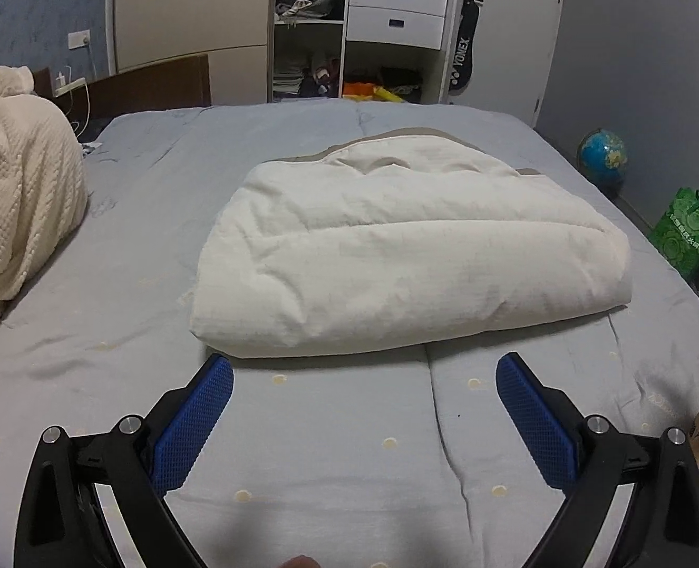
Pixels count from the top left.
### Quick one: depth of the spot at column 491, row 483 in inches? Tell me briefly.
Looks like 8.3 in.

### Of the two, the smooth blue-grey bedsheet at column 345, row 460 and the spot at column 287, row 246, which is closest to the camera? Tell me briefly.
Should be the smooth blue-grey bedsheet at column 345, row 460.

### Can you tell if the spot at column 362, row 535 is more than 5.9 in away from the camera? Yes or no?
Yes

